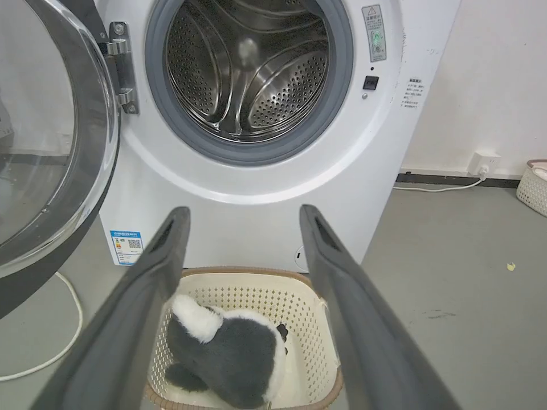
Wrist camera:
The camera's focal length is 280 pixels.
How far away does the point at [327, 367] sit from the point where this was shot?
The point at [327, 367] lies at roughly 43.8 cm from the camera.
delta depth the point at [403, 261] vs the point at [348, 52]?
Taking the point at [348, 52] as the reference, the point at [403, 261] is farther away by 39.1 cm.
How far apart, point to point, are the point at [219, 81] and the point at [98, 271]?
Going straight from the point at [219, 81] to the point at [98, 271] covers 61.0 cm.
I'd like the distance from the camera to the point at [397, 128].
The point at [397, 128] appears at a camera distance of 50.4 cm.
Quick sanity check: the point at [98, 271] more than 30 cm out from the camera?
Yes.
